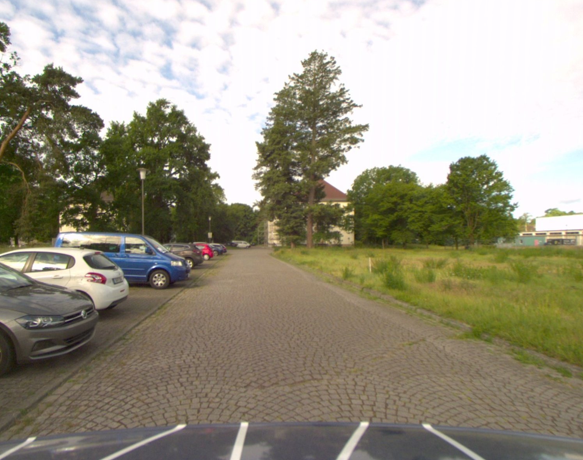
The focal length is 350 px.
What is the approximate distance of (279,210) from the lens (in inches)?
2177

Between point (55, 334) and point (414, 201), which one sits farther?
point (414, 201)

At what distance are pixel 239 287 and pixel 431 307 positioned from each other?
22.3 ft

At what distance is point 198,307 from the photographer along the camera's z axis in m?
8.93

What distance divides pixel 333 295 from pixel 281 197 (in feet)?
135

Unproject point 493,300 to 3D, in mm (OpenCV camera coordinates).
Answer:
(4862, 1754, 9362)

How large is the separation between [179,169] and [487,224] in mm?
47552

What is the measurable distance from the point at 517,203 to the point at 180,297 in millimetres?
44444

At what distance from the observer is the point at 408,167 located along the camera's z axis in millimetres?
79734

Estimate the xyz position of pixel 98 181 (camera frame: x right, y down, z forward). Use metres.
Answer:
(-27.10, -6.81, 46.78)

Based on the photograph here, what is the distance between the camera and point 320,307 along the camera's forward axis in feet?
30.0

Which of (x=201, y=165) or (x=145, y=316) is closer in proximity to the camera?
(x=145, y=316)

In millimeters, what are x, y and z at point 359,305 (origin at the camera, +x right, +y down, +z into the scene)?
(1758, 2031, 9726)

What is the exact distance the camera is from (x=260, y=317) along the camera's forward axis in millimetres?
7742

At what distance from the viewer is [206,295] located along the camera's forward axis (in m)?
11.1

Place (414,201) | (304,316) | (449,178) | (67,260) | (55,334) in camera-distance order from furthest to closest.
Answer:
(414,201)
(449,178)
(304,316)
(67,260)
(55,334)

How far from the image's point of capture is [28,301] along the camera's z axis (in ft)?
14.5

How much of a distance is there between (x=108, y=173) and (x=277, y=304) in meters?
46.9

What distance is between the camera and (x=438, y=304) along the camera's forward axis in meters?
8.93

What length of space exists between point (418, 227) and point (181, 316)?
4945cm

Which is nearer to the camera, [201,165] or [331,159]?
[331,159]

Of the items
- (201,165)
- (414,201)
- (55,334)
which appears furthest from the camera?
(201,165)

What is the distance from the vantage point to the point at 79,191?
137 feet
